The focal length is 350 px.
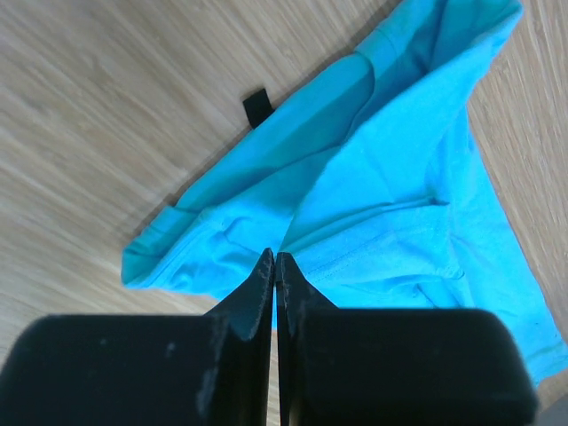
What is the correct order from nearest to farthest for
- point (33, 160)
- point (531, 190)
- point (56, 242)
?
point (33, 160)
point (56, 242)
point (531, 190)

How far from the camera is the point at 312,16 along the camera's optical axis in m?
0.192

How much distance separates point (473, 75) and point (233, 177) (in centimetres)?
15.4

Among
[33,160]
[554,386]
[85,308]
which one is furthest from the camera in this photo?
[554,386]

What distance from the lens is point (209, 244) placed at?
215 millimetres

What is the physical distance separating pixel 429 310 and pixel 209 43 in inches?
7.28

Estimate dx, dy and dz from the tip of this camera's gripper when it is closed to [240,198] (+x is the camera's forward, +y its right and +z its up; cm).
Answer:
(5.8, -2.3, 2.8)

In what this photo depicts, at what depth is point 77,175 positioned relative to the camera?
0.616 ft

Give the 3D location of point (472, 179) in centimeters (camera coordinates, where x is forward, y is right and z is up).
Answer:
(28.0, 15.2, 2.9)

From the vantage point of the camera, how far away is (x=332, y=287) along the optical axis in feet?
0.889

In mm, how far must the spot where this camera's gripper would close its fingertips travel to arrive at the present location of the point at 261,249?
86

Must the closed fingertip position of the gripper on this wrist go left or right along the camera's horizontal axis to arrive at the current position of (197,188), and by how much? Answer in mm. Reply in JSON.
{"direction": "left", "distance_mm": 48}

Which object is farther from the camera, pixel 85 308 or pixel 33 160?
pixel 85 308

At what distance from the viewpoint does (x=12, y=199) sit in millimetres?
182

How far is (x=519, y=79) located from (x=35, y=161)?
32.7cm

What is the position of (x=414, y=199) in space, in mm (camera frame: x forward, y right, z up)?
(254, 95, 12)

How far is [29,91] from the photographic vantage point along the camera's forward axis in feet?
0.538

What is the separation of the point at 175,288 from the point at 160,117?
0.330 ft

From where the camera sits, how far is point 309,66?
0.669 feet

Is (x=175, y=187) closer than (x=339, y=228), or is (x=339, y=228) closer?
(x=175, y=187)

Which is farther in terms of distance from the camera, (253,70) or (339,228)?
(339,228)

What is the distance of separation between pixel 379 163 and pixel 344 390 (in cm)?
20.7

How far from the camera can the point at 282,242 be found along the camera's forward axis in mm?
230

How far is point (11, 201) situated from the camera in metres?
0.182

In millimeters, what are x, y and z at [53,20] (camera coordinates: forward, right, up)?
(156, -105, 88)

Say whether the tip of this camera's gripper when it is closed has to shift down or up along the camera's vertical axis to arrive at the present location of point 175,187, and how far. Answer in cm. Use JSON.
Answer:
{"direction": "up", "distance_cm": 3.5}
